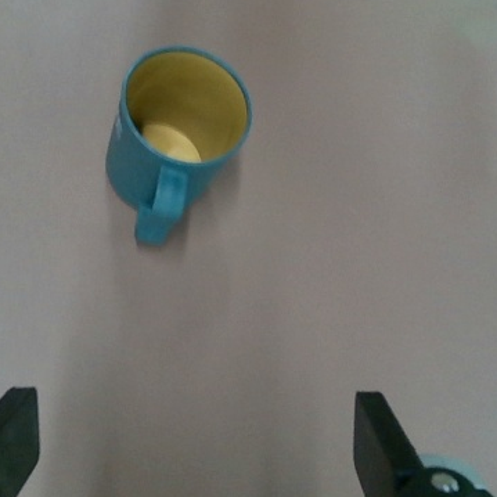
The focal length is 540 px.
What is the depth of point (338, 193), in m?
0.45
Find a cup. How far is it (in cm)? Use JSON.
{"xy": [182, 123], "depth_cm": 38.7}
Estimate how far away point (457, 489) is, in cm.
10.1
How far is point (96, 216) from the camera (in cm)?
37.0
